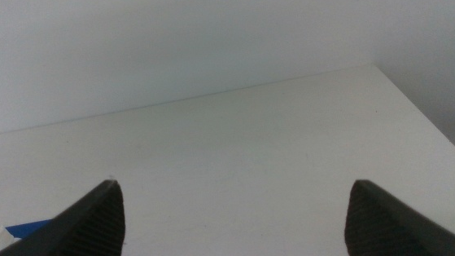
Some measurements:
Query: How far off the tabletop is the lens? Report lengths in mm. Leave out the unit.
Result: 260
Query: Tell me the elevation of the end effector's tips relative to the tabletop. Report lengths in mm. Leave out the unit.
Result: 179
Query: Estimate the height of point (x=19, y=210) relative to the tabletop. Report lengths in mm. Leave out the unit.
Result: 0
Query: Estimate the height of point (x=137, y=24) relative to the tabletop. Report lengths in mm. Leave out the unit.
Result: 148
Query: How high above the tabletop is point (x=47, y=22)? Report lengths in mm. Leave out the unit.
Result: 182
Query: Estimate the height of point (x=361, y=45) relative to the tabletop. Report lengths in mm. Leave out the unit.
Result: 37
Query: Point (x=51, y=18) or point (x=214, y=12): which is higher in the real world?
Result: point (x=51, y=18)
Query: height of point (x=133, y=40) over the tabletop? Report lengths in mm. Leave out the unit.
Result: 123
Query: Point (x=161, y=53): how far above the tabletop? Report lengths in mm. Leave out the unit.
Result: 92
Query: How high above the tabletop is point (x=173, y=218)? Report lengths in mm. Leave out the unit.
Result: 0
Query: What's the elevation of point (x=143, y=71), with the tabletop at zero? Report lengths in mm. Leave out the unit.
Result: 66
